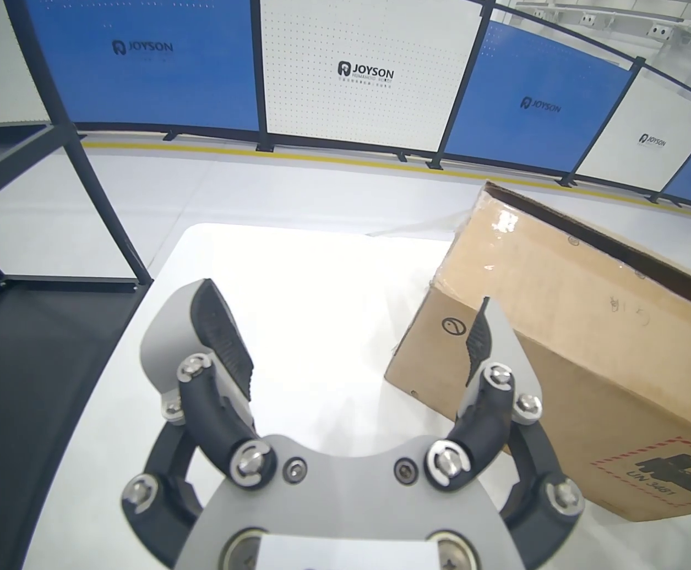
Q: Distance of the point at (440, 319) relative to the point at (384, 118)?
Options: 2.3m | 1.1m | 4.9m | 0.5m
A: 2.3m
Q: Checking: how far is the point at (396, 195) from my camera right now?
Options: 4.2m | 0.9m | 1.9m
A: 1.9m
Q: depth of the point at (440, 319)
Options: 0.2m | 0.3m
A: 0.2m
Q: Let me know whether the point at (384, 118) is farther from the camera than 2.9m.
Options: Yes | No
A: No
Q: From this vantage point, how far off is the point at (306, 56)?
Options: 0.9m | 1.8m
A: 1.8m
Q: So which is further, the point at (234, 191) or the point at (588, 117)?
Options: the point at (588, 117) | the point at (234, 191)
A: the point at (588, 117)
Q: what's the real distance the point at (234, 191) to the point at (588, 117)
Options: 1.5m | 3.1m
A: 3.1m
